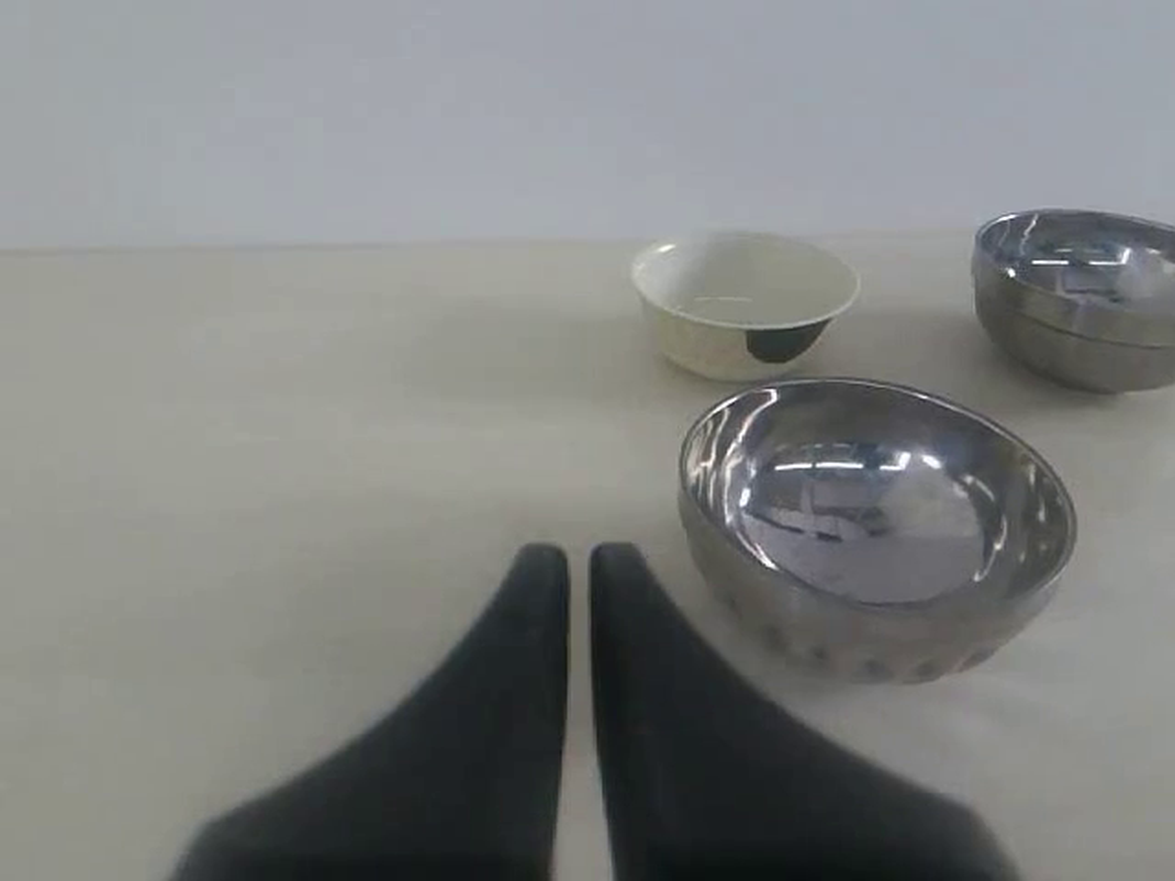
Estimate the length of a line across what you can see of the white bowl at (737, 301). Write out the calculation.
True size ≈ 11.3 cm
Opposite edges: (643, 305), (849, 305)
Size in the image = 849 - 643 = 206 px
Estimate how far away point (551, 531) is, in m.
0.397
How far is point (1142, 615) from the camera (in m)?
0.361
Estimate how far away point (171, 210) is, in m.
0.646
